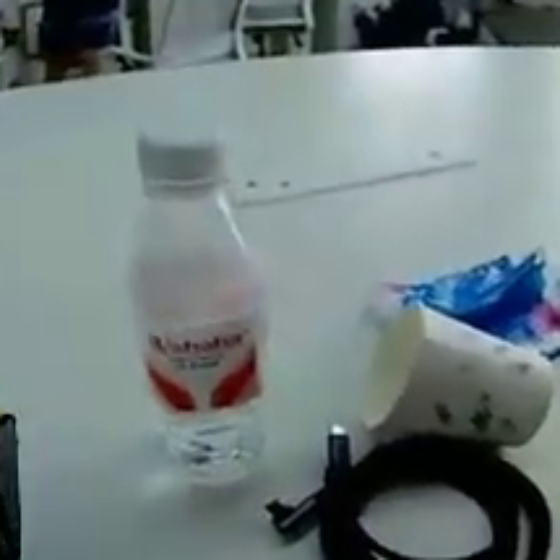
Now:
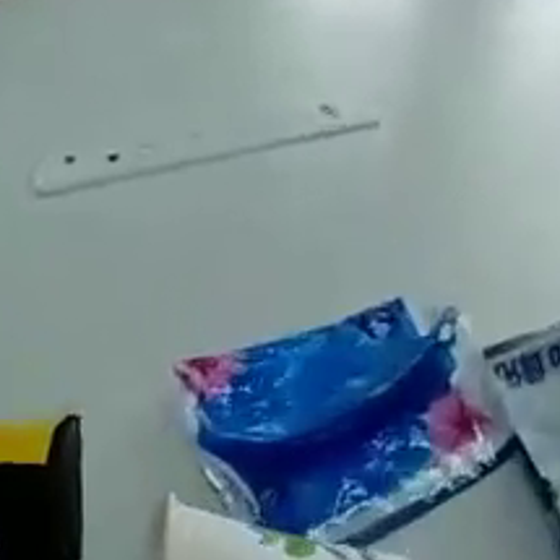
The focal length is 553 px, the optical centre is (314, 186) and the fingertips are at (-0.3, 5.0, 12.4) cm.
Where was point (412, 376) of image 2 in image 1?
[519, 286]
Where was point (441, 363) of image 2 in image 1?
[535, 283]
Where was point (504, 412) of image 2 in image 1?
out of view
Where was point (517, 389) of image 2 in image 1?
out of view
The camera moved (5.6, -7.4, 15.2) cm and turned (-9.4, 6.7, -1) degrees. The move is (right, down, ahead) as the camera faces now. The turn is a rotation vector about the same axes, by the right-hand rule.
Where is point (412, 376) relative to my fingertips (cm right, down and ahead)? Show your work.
Match in image 1: (519, 286)
Lens distortion: noticeable, but triangulation still works here
With the camera's turn undone = (519, 286) rotated by (9.4, -6.7, 1) degrees = (445, 195)
Parallax in y = 195 - 376 = -181 px
Pixels from centre = 195 - 186 = 9 px
Depth = (focal length * move down - pixels from centre * move ahead) / parallax = (553 * (-7.4) - 9 * 15.2) / (-181) = (-4092.2 - 136.8) / (-181) = -4229 / (-181) = 23.4 cm
Right of the camera ~ 4.4 cm
Down from the camera ~ 8.5 cm
Offset = (right, down, depth) - fingertips = (4.4, 8.5, 23.4) - (-0.3, 5.0, 12.4) = (4.7, 3.5, 11.0) cm
Would the fingertips close on that exact spot? no
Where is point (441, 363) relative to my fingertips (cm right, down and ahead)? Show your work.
Match in image 1: (535, 283)
Lens distortion: noticeable, but triangulation still works here
With the camera's turn undone = (535, 283) rotated by (9.4, -6.7, 1) degrees = (459, 192)
Parallax in y = 192 - 363 = -171 px
Pixels from centre = 192 - 186 = 6 px
Depth = (focal length * move down - pixels from centre * move ahead) / parallax = (553 * (-7.4) - 6 * 15.2) / (-171) = (-4092.2 - 91.2) / (-171) = -4183.4 / (-171) = 24.5 cm
Right of the camera ~ 5.9 cm
Down from the camera ~ 8.3 cm
Offset = (right, down, depth) - fingertips = (5.9, 8.3, 24.5) - (-0.3, 5.0, 12.4) = (6.2, 3.3, 12.1) cm
Would the fingertips close on that exact spot? no
